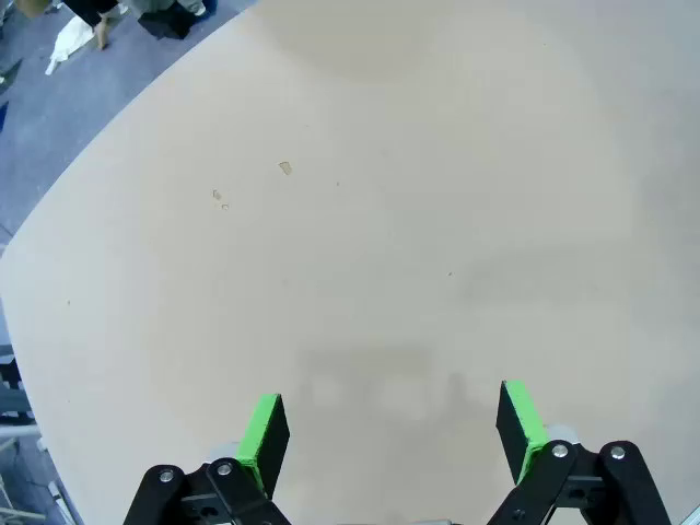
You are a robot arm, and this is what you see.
How distant is the point at column 568, row 371 from the point at column 470, row 342? Give it in mm. Reply in plain English. Answer: The 3D distance between the point at column 470, row 342 and the point at column 568, row 371 comes to 66 mm.
What's farther from the viewpoint: the point at column 288, row 272 or the point at column 568, row 371? Reply in plain English. Answer: Looking at the point at column 288, row 272 and the point at column 568, row 371, the one further back is the point at column 288, row 272.
Camera-wise, the point at column 102, row 372 or the point at column 669, row 303, which is closer? Reply in plain English. Answer: Of the point at column 102, row 372 and the point at column 669, row 303, the one in front from the camera's view is the point at column 669, row 303.
Distance from camera to the point at column 118, row 164 minus distance to the point at column 411, row 162: what is it? Give it in mm. Reply in plain English. Answer: The distance from the camera to the point at column 118, row 164 exceeds that to the point at column 411, row 162 by 61 mm.
Depth to the point at column 470, row 342, please. Give it in mm. Reply in plain English. Answer: In this image, the depth of the point at column 470, row 342 is roughly 228 mm.
The point at column 118, row 164 is how far from the point at column 102, row 372? Give it in mm. Reply in plain English. Answer: The point at column 118, row 164 lies at a distance from the point at column 102, row 372 of about 187 mm.
